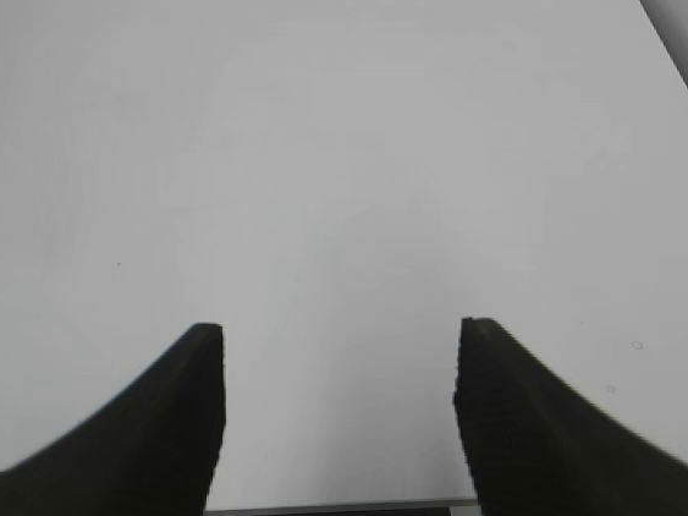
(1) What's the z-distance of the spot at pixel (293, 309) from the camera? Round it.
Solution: 16 inches
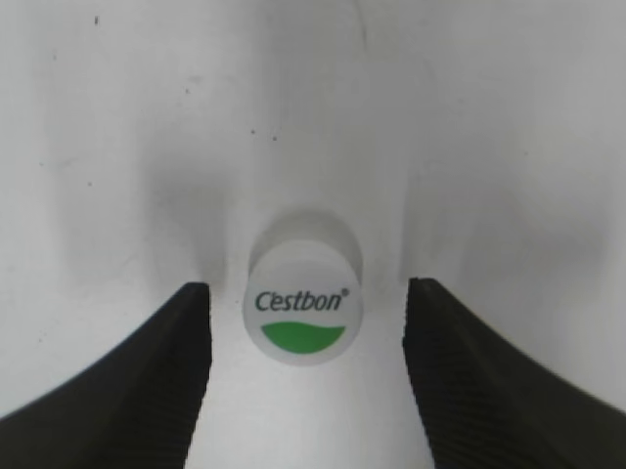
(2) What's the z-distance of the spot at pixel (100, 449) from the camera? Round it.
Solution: 2 inches
